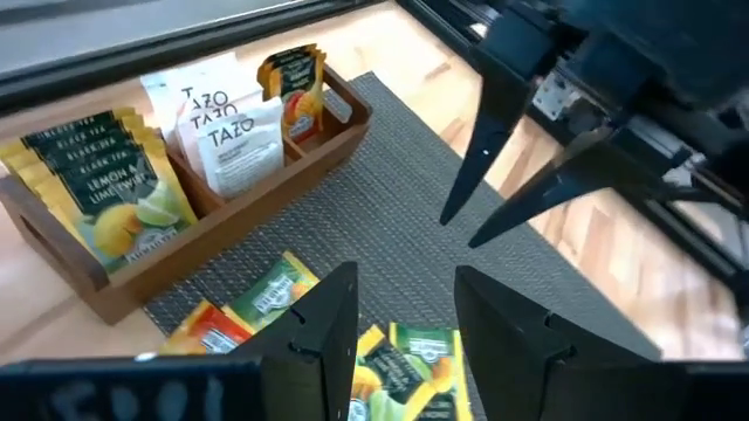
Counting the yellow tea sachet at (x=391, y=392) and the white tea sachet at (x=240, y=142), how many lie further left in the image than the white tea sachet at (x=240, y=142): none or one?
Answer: none
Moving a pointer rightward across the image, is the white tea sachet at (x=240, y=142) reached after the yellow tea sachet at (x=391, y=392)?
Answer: no
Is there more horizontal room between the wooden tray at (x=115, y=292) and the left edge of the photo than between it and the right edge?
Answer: no
